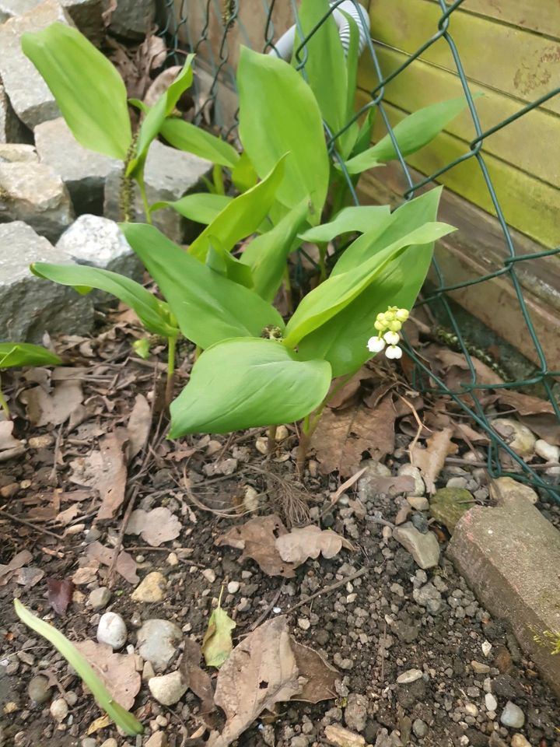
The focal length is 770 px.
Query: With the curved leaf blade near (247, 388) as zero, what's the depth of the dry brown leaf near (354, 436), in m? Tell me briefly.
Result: 0.170 m more distance.
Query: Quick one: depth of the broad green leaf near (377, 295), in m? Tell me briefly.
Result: Depth: 0.479 m.
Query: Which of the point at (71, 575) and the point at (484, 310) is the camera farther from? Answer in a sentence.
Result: I think the point at (484, 310).
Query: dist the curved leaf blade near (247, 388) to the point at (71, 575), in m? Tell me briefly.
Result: Looks like 0.200 m.
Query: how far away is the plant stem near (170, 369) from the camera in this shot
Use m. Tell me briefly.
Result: Around 0.577 m.
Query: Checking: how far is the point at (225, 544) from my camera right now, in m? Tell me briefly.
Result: 0.525 m or so.
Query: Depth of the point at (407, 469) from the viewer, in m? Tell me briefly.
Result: Roughly 0.577 m.
